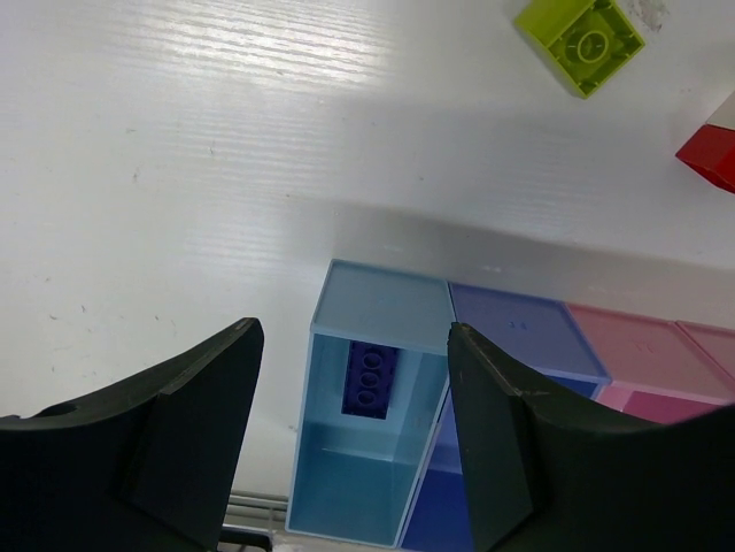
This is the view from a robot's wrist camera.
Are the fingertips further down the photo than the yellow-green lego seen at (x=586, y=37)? yes
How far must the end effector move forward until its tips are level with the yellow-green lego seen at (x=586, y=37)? 12.8 cm
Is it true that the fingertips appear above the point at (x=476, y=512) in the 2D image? yes
